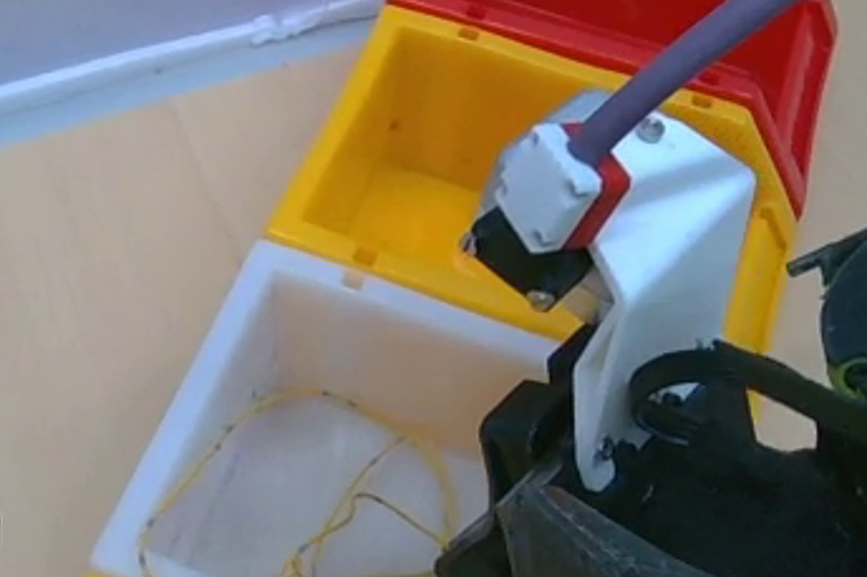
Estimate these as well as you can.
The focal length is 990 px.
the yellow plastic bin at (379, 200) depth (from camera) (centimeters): 42.6
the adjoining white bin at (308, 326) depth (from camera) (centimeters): 34.8
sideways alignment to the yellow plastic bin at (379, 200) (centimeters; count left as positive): -4.5
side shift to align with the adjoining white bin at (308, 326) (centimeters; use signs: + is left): -1.3
